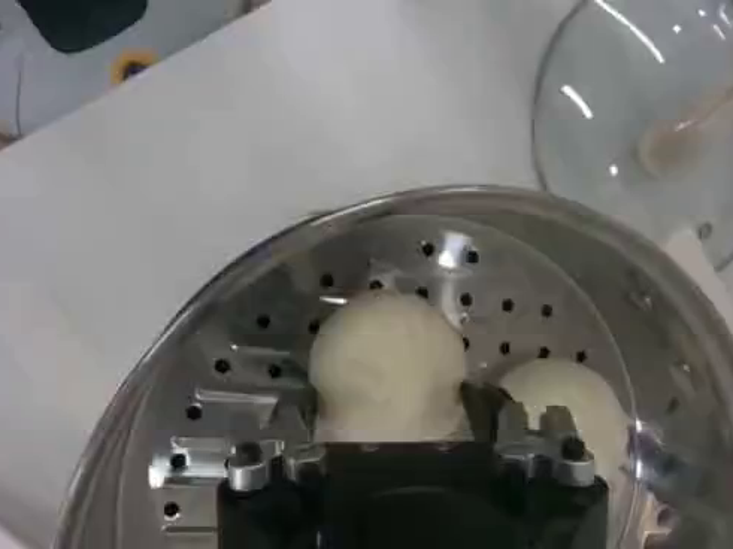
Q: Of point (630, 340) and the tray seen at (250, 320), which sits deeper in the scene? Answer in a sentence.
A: Seen from the camera, of point (630, 340) and the tray seen at (250, 320) the further one is point (630, 340).
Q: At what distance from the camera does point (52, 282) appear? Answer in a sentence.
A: By my estimate, point (52, 282) is 33.7 centimeters from the camera.
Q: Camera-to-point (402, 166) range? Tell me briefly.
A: The distance from the camera to point (402, 166) is 39.5 centimeters.
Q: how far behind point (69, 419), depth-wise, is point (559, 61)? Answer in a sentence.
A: From the viewpoint, point (559, 61) is farther than point (69, 419) by approximately 8.4 centimeters.
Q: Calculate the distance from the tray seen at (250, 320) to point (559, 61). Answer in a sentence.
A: Point (559, 61) lies at a distance from the tray seen at (250, 320) of about 36.5 centimeters.
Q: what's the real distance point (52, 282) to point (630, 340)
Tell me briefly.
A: The distance of point (52, 282) from point (630, 340) is about 37.1 centimeters.
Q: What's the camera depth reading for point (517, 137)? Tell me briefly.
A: The range from the camera to point (517, 137) is 41.9 centimeters.
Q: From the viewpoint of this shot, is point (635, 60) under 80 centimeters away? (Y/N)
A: Y
